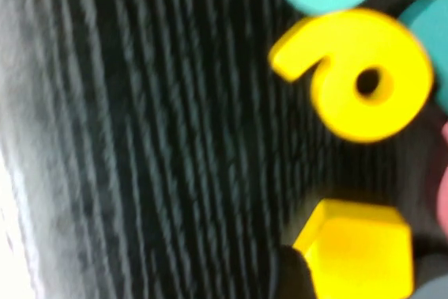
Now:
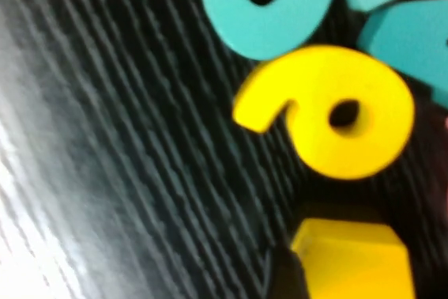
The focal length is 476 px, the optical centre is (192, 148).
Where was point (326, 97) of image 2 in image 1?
[359, 60]
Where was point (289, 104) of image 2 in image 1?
[322, 61]
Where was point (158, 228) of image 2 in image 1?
[164, 154]
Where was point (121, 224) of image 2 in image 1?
[131, 141]
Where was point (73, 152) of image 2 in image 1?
[105, 59]
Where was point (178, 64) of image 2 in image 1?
[230, 0]
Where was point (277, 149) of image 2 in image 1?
[295, 105]
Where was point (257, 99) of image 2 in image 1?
[299, 48]
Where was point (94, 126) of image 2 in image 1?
[133, 39]
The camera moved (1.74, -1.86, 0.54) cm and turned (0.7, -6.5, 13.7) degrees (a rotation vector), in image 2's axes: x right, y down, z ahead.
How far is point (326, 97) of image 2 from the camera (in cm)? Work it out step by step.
In image 1: (359, 60)
Lens distortion: small
Corrected for the turn = (359, 60) rotated by (-0.7, 6.5, -13.7) degrees = (395, 17)
Disparity in y = 17 - 97 = -80 px
Pixels from centre = 17 - 148 = -131 px
Depth = (focal length * move down - pixels from centre * move ahead) / disparity = (476 * (-1.86) - (-131) * 0.54) / (-80) = (-885.36 - (-70.74)) / (-80) = -814.62 / (-80) = 10.2 cm
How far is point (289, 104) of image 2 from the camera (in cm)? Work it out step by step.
In image 1: (322, 61)
Lens distortion: small
Corrected for the turn = (322, 61) rotated by (-0.7, 6.5, -13.7) degrees = (356, 28)
Disparity in y = 28 - 104 = -76 px
Pixels from centre = 28 - 148 = -120 px
Depth = (focal length * move down - pixels from centre * move ahead) / disparity = (476 * (-1.86) - (-120) * 0.54) / (-76) = (-885.36 - (-64.8)) / (-76) = -820.56 / (-76) = 10.8 cm
